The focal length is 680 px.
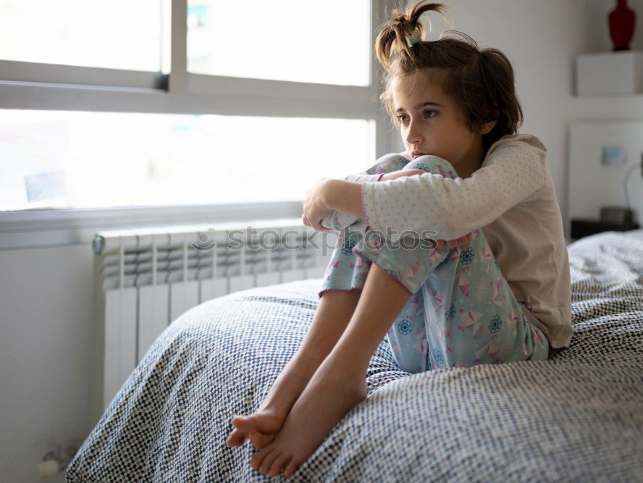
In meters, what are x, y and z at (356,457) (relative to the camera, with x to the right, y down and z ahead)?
(0.05, 0.28, 0.89)

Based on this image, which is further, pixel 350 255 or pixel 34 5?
pixel 34 5

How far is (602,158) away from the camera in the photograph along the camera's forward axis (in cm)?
277

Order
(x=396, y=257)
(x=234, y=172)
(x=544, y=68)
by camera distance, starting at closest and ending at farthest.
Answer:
(x=396, y=257)
(x=234, y=172)
(x=544, y=68)

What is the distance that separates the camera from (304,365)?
1046 millimetres

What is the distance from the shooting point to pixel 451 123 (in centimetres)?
119

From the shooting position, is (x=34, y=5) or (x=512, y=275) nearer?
(x=512, y=275)

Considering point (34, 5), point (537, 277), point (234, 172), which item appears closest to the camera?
point (537, 277)

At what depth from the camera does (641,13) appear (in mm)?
2811

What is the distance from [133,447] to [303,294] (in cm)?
48

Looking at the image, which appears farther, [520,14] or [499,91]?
[520,14]

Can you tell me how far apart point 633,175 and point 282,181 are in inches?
55.5

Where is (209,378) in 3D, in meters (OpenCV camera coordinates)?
(-0.20, 0.24, 1.20)

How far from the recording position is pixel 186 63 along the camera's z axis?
6.45 feet

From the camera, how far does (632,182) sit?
2.71m

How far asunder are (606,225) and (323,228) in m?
1.92

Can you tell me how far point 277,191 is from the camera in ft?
7.82

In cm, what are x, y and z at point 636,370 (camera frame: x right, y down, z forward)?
(47, 19, 101)

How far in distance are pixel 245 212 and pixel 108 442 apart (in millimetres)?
1010

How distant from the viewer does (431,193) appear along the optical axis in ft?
3.25

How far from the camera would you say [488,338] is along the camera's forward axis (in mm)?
1057

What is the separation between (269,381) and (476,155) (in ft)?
1.83

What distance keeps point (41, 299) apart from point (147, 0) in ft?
2.93
